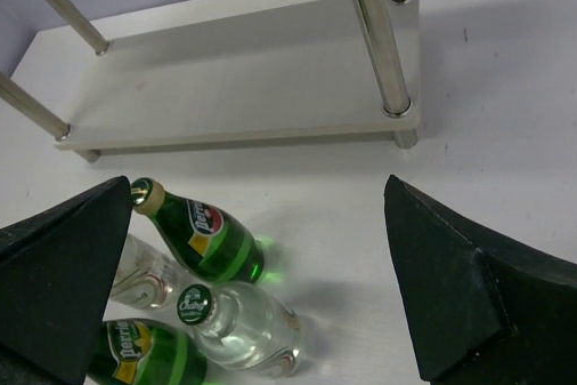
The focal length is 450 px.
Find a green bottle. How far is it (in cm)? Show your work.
Pixel: (210, 243)
Edges: (175, 256), (214, 208)
Apparent span = sqrt((214 - 175)**2 + (256 - 208)**2) = 62 px
Real span ~ 5.3 cm
Depth = focal length * real span / apparent span = 450 * 5.3 / 62 = 38.5 cm
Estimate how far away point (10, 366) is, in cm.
8.3
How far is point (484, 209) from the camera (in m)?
0.426
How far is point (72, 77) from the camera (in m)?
0.820
